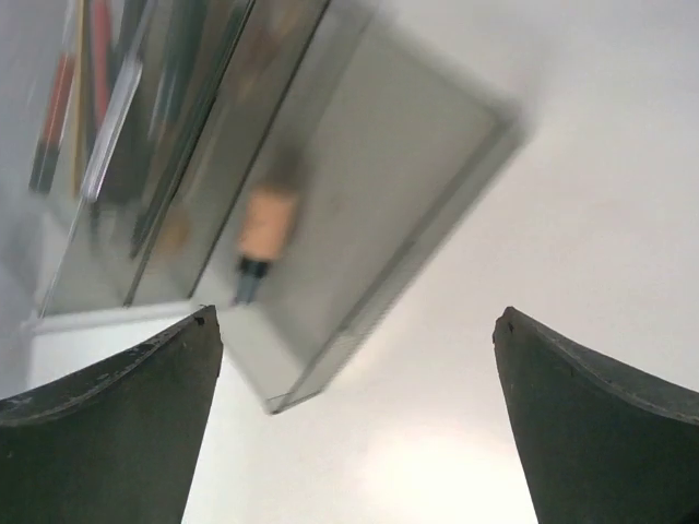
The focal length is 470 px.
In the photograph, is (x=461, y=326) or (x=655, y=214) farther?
(x=461, y=326)

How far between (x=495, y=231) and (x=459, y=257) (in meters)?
0.028

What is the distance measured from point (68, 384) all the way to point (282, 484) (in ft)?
1.091

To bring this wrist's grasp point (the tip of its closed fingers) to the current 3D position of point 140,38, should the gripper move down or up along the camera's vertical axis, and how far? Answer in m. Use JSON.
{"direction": "up", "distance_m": 0.123}

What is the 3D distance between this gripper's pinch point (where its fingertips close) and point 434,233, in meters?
0.170

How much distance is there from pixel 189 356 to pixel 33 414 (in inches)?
1.96

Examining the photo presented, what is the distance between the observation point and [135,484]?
0.303 ft

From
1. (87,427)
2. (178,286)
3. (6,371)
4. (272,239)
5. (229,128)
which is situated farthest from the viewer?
(6,371)

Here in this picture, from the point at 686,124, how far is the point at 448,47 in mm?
145

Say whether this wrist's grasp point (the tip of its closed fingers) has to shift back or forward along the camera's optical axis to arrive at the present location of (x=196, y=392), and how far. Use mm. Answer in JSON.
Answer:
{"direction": "back", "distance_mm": 24}

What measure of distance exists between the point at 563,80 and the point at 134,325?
1.457 ft

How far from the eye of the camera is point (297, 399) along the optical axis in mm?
372

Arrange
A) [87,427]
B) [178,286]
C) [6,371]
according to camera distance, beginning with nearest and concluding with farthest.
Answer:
1. [87,427]
2. [178,286]
3. [6,371]

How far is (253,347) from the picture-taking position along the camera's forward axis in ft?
1.304

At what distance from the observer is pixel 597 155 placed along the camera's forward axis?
253mm

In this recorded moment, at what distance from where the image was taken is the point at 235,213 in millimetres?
381

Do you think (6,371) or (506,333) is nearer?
(506,333)

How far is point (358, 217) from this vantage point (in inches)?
13.34

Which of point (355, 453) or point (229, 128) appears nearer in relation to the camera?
point (229, 128)

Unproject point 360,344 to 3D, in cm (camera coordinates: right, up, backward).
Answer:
(0.8, -5.9, -33.9)

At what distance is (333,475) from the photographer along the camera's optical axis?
1.158 feet

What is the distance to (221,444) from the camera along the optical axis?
1.377 ft

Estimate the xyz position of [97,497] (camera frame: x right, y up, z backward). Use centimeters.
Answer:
(-4.2, -3.9, -7.9)

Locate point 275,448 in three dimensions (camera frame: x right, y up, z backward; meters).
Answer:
(-0.060, -0.152, -0.385)

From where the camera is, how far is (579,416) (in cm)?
9.1

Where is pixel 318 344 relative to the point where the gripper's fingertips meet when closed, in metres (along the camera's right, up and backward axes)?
(-0.026, -0.046, -0.210)

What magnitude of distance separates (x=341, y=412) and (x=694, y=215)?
25.4 centimetres
